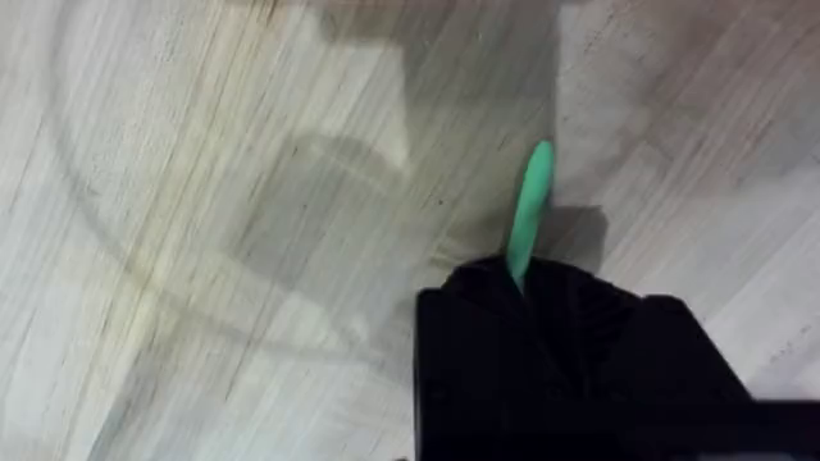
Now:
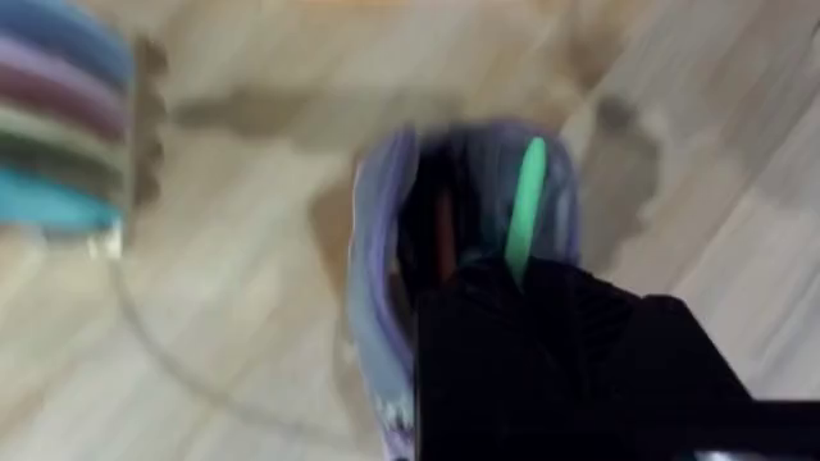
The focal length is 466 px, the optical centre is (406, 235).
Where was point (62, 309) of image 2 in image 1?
out of view
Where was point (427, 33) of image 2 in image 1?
out of view
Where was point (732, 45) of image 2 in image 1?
out of view
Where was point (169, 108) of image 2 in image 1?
out of view
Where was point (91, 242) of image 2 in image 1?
out of view
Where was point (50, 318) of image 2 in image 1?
out of view
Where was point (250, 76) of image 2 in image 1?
out of view
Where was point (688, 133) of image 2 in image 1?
out of view
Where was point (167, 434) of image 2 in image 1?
out of view
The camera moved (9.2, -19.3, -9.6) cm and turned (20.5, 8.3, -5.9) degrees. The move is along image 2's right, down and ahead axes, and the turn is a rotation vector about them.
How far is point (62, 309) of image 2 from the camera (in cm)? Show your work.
Same point in image 1: out of view, so can't triangulate
Estimated depth ≈ 25.8 cm
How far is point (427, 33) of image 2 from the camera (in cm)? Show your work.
Same point in image 1: out of view, so can't triangulate
Estimated depth ≈ 28.9 cm
